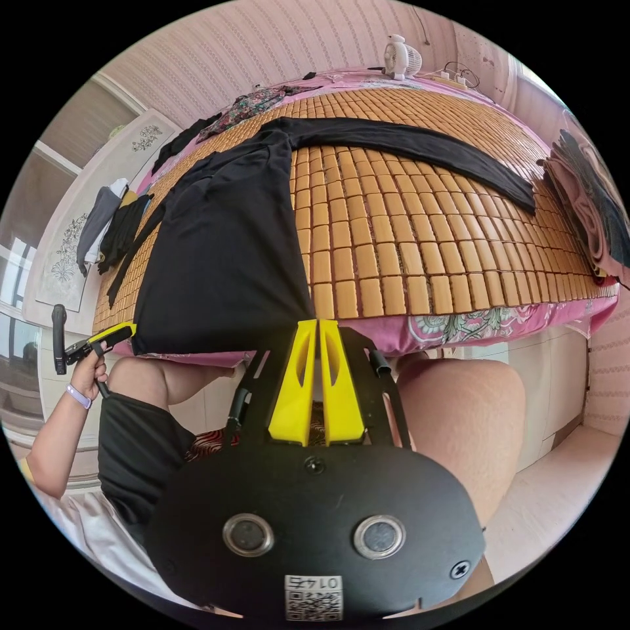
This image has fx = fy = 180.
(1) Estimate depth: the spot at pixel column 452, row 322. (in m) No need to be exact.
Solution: 0.17 m
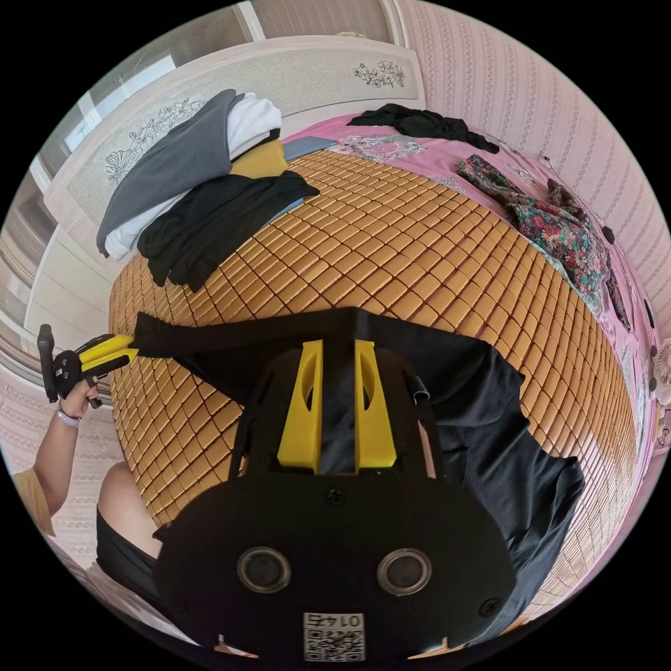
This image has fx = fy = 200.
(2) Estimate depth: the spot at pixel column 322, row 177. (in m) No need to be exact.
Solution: 0.34 m
